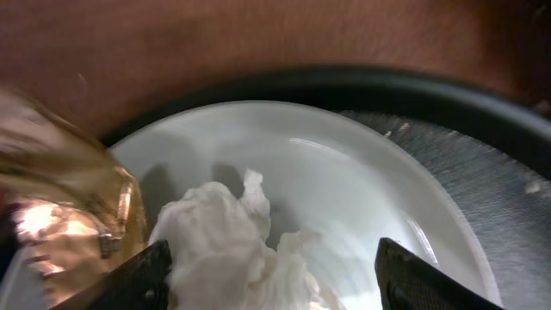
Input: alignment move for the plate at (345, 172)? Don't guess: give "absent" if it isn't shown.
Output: right 0.035 m and up 0.005 m
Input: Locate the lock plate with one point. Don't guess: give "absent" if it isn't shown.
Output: absent
